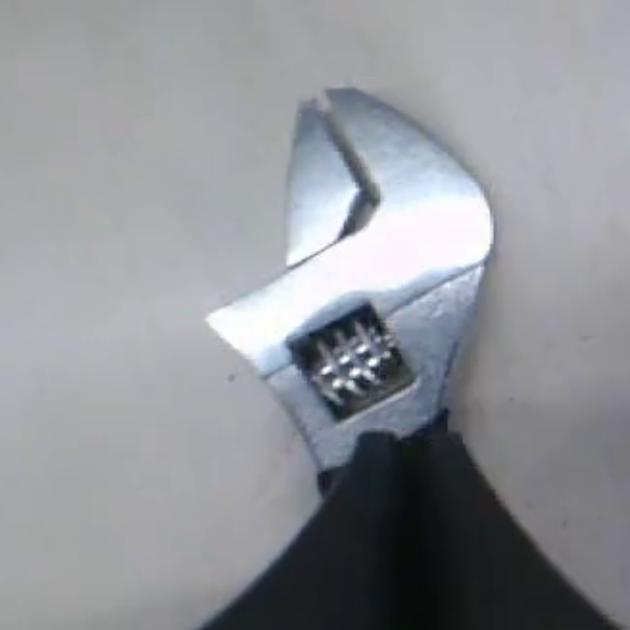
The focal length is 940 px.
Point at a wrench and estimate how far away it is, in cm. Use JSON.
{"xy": [367, 287], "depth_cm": 15.5}
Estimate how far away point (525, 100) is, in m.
0.16
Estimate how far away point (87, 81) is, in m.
0.17
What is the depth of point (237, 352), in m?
0.17
